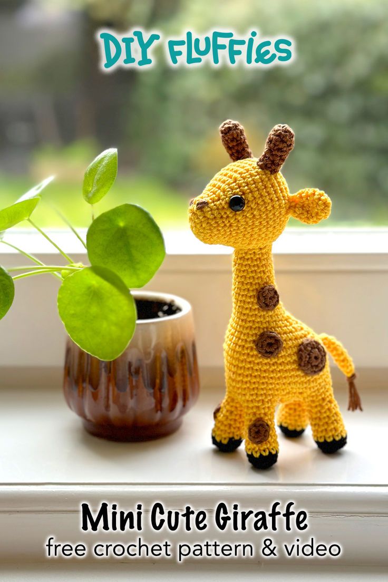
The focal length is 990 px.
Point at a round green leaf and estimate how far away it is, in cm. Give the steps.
Position in the image: (97, 312)
Endpoints: (79, 271), (117, 356)
Size in the image = √((117 - 79)² + (356 - 271)²) = 93 px
Actual size ≈ 4.1 cm
Depth = focal length × actual size / size in the image = 990 × 4.1 / 93 = 43.6 cm
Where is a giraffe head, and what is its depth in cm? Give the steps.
Position in the image: (253, 194)
Endpoints: (200, 239), (292, 146)
Size in the image = √((292 - 200)² + (239 - 146)²) = 131 px
Actual size ≈ 6.1 cm
Depth = focal length × actual size / size in the image = 990 × 6.1 / 131 = 46.1 cm
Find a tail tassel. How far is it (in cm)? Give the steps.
Position in the image: (353, 395)
Endpoints: (351, 375), (355, 409)
Size in the image = √((355 - 351)² + (409 - 375)²) = 34 px
Actual size ≈ 1.9 cm
Depth = focal length × actual size / size in the image = 990 × 1.9 / 34 = 55.3 cm
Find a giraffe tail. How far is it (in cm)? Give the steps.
Position in the image: (343, 368)
Endpoints: (330, 335), (360, 409)
Size in the image = √((360 - 330)² + (409 - 335)²) = 80 px
Actual size ≈ 4.2 cm
Depth = focal length × actual size / size in the image = 990 × 4.2 / 80 = 52.0 cm
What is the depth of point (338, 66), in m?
0.600
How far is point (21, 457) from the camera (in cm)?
50.5
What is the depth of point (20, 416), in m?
0.556
